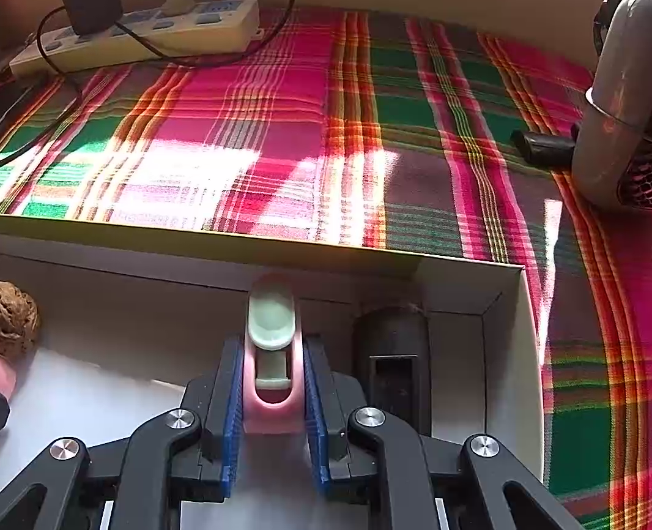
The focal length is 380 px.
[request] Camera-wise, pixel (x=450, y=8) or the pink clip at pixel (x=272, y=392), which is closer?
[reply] pink clip at pixel (x=272, y=392)
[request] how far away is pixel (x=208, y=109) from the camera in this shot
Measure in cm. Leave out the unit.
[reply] 21.2
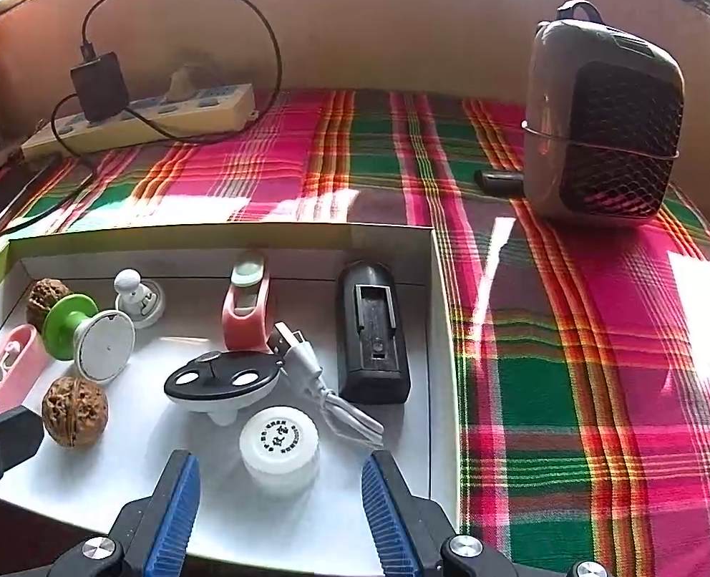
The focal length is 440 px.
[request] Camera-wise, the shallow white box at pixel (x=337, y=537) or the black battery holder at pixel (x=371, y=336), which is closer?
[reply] shallow white box
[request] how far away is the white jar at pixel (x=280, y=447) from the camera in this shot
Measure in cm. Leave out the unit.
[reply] 13.6
